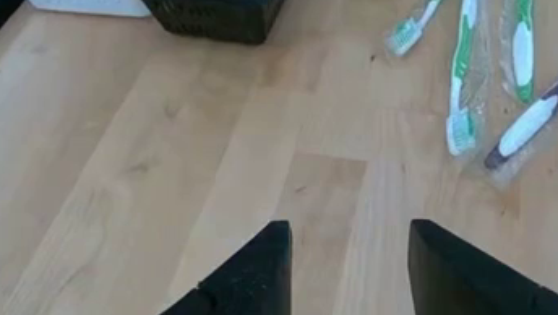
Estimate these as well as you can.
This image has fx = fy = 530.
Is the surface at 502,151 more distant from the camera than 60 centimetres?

no

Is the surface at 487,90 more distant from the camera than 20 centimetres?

yes

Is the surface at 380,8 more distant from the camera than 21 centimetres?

yes

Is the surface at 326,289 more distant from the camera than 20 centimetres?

yes

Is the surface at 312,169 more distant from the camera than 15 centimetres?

yes

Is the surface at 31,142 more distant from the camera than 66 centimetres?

no

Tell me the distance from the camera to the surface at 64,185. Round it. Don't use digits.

thirty-six centimetres

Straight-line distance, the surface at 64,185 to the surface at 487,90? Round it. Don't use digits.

twenty-nine centimetres

